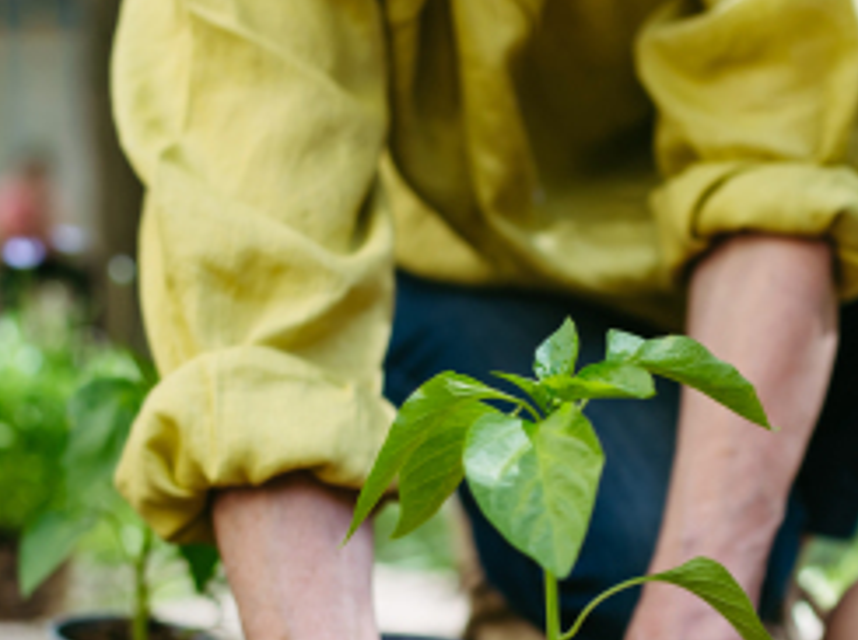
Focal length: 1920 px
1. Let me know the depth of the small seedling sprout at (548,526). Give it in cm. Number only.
73.6
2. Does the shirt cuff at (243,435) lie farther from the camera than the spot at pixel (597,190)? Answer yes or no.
no
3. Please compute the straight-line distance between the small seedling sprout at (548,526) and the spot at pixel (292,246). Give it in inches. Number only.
11.6
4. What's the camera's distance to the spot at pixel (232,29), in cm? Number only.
97.0
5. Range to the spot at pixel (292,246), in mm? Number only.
954
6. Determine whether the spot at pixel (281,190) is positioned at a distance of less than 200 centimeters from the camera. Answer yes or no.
yes
